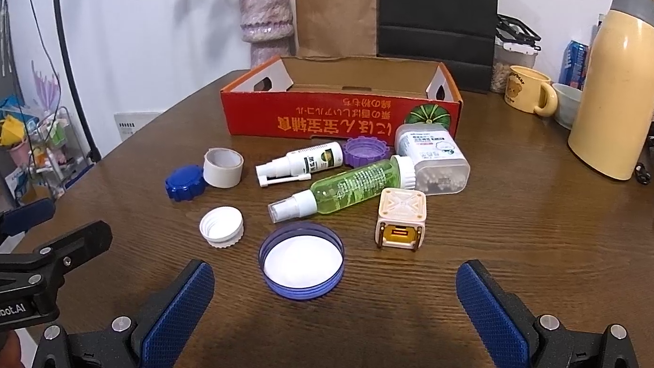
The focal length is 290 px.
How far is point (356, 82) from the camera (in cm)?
55.9
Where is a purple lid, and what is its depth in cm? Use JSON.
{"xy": [365, 150], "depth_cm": 33.3}
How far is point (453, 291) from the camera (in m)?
0.20
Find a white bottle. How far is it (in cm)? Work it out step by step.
Location: (325, 156)
Edges: (256, 173), (342, 152)
Size in pixels = sqrt((342 - 256)^2 + (173 - 152)^2) = 89 px
Real size ≈ 9.7 cm
Distance from the camera = focal length * real size / size in pixels = 290 * 9.7 / 89 = 31.6 cm
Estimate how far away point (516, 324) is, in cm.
6.3
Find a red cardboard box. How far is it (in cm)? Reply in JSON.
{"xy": [288, 96], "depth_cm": 36.2}
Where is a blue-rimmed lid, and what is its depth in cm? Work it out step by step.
Location: (302, 254)
Edges: (258, 260), (343, 260)
Size in pixels = 343 - 258 = 85 px
Real size ≈ 6.8 cm
Distance from the camera = focal length * real size / size in pixels = 290 * 6.8 / 85 = 23.2 cm
